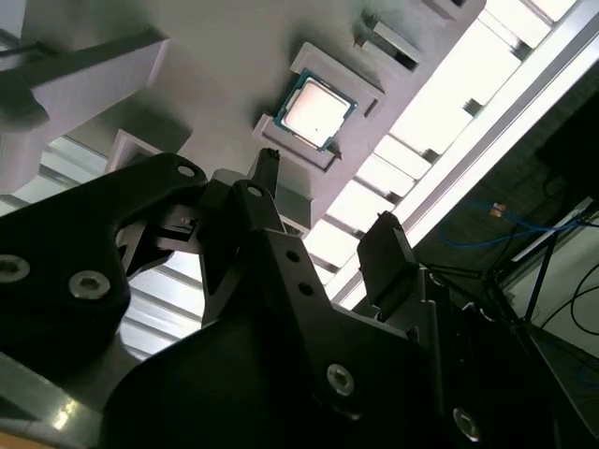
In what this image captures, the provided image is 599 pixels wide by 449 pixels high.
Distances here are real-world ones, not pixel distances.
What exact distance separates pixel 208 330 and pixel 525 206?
1407 mm

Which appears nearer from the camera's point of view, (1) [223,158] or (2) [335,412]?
(2) [335,412]

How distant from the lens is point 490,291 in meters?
1.205

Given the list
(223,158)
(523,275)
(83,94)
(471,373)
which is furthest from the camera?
(523,275)

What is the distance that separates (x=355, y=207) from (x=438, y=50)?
4.63 inches

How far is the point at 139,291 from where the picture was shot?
13.22 inches

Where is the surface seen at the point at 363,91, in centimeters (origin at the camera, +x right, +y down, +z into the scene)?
(3.8, -7.7, 21.7)

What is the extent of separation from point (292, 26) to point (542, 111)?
0.168m

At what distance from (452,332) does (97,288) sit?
0.081 meters

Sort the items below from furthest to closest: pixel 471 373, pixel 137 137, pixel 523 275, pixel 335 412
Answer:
pixel 523 275 → pixel 137 137 → pixel 471 373 → pixel 335 412

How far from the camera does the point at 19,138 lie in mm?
104

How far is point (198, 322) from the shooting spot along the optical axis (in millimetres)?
356

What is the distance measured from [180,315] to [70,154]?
0.170 metres

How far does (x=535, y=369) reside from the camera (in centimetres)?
9.6

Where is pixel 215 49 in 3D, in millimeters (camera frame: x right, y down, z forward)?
(-49, -102, 217)

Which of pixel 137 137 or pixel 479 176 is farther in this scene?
pixel 479 176

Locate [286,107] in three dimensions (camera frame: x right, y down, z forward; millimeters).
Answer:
(-7, -69, 222)

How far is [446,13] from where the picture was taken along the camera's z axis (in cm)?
18.7

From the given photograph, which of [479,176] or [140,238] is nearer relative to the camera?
[140,238]

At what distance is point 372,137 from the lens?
0.794ft

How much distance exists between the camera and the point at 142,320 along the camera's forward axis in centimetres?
35.5

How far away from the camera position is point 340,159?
0.240 meters

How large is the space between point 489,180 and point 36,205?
1317 millimetres
